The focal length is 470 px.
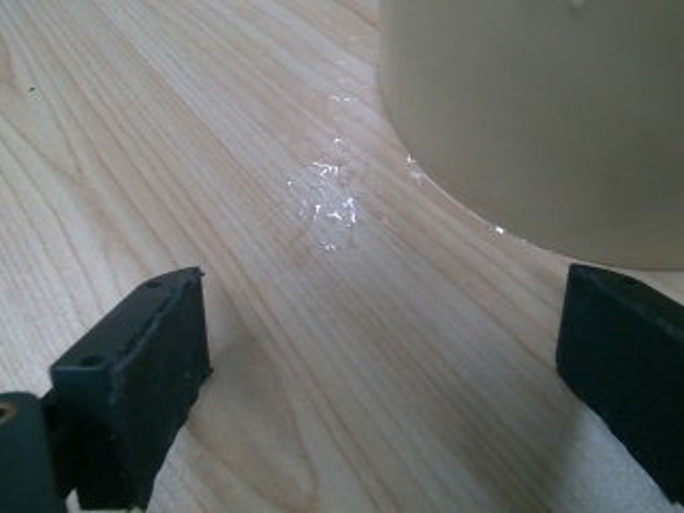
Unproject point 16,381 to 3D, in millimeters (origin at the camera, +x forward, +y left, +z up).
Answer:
(100, 71, -27)

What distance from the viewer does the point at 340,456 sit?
0.305 feet

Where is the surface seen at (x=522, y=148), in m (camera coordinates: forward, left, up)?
(0.097, -0.038, 0.023)

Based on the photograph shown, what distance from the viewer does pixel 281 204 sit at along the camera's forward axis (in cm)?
12.3

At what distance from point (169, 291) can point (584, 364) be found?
0.072 metres

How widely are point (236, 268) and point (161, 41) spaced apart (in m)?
0.095

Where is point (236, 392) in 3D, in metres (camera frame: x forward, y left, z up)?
(0.099, 0.023, -0.029)

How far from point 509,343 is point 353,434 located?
40 millimetres

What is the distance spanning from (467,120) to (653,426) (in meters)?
0.068

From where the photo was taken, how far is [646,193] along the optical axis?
0.092 m

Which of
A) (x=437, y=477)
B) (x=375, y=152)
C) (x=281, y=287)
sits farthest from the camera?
(x=375, y=152)

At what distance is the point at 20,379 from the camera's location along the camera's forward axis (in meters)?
0.100

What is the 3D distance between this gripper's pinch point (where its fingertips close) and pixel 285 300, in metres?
0.022

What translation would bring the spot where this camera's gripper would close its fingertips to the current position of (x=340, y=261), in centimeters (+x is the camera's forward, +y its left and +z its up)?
(0.3, 0.9, 0.5)

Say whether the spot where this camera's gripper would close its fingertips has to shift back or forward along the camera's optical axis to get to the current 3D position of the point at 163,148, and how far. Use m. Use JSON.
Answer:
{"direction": "forward", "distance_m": 0.021}

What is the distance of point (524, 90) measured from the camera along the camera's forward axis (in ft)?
0.286

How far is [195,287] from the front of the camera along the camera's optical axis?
82mm

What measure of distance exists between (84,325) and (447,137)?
96 millimetres

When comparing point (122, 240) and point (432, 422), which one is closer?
point (432, 422)

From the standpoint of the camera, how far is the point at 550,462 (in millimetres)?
92

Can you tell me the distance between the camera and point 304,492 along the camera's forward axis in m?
0.090

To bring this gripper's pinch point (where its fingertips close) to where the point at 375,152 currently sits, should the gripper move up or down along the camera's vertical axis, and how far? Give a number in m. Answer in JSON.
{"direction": "up", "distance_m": 0.036}

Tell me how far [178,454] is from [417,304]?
0.060 meters

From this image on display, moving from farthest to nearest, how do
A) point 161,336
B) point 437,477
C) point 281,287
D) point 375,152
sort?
1. point 375,152
2. point 281,287
3. point 437,477
4. point 161,336

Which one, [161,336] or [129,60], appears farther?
[129,60]

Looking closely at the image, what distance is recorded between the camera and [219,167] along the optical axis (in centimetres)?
13.0

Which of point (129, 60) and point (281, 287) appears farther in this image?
point (129, 60)
